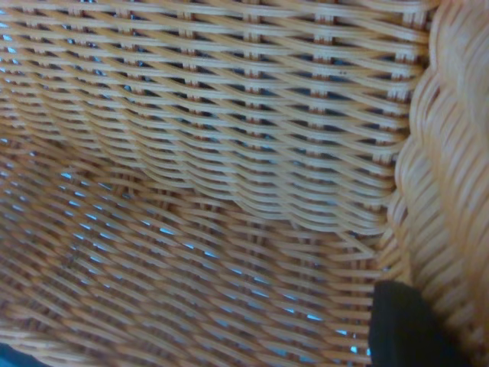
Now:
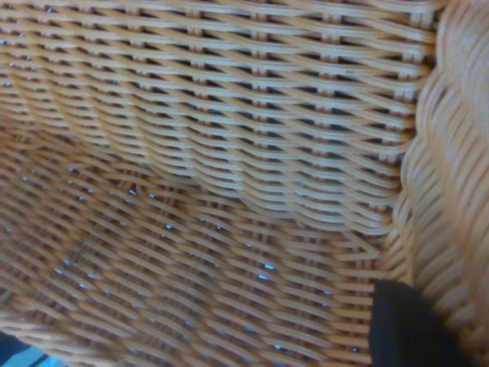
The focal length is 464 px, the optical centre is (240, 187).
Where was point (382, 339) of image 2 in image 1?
on the gripper
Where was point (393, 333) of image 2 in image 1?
on the gripper
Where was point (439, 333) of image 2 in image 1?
on the gripper
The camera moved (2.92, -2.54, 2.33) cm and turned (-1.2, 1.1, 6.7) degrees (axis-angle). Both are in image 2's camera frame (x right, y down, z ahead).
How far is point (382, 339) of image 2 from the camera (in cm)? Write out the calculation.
Match in image 1: it moves with the camera, so can't triangulate
Depth ≈ 11.1 cm
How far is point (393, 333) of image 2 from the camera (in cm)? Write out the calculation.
Match in image 1: it moves with the camera, so can't triangulate
Depth ≈ 9.8 cm
